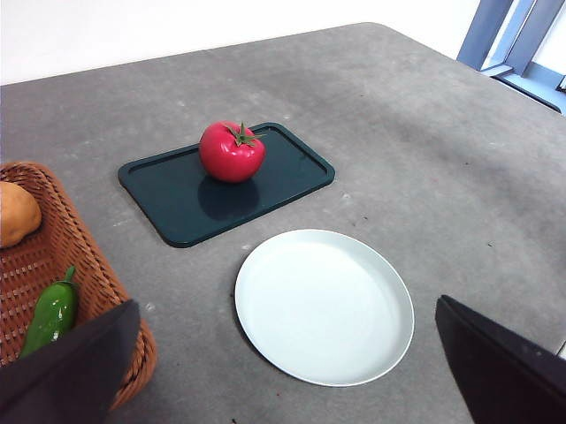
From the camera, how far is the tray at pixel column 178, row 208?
~50.0 cm
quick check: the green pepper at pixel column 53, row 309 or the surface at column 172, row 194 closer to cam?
The green pepper at pixel column 53, row 309
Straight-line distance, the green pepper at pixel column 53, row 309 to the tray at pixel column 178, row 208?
~19.3 cm
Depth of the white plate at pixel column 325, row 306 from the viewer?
~43.0 cm
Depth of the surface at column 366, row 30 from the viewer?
~108.2 cm
